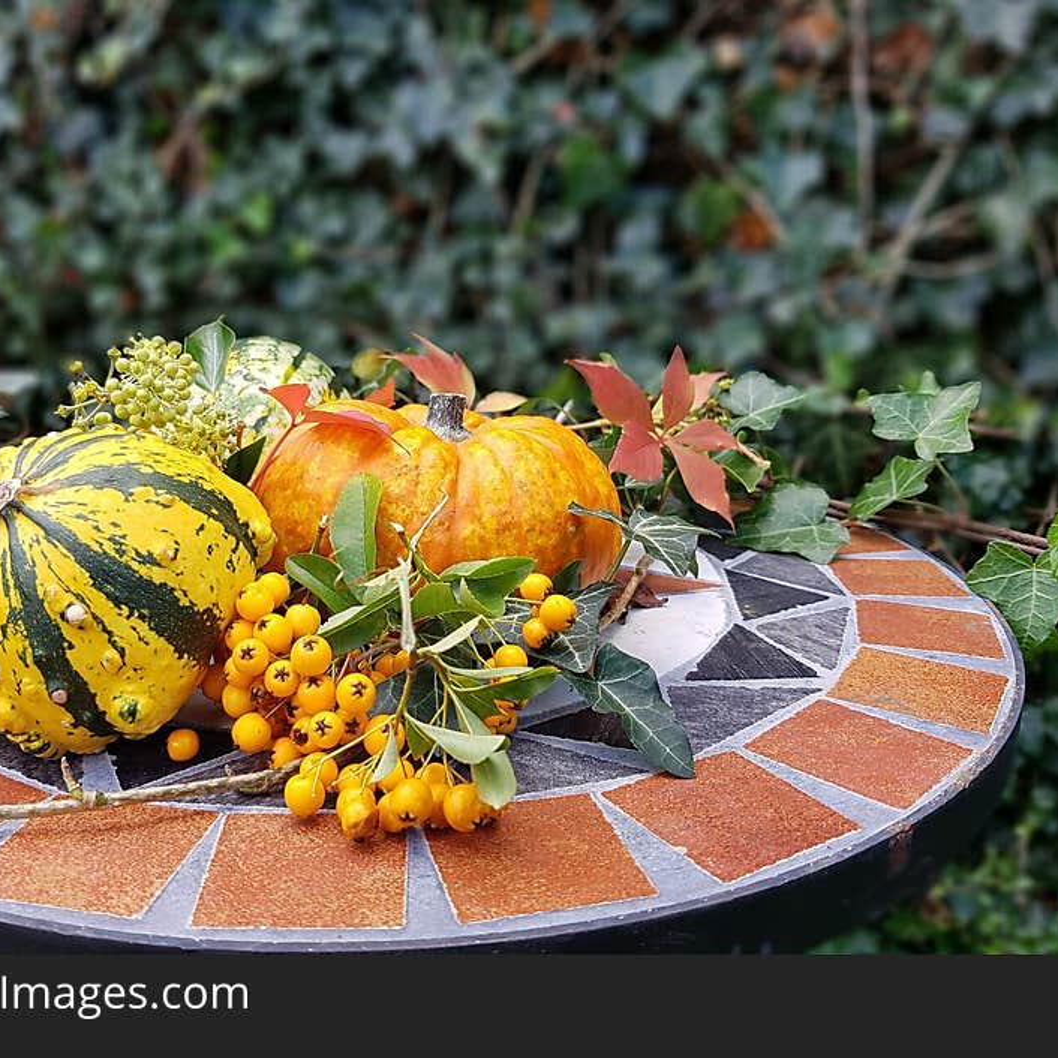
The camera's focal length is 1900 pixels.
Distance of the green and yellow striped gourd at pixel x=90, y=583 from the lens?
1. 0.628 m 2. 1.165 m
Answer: 1.
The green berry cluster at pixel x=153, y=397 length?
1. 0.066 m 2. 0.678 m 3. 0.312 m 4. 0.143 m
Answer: 1.
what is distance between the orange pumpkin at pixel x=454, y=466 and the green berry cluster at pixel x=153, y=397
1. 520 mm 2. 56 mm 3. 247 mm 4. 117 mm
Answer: 4.
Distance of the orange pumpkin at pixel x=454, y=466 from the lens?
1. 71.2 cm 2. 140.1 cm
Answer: 1.
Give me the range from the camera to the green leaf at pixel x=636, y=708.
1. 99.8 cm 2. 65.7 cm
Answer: 2.
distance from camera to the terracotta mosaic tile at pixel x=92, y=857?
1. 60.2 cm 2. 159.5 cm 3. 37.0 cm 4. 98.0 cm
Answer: 1.
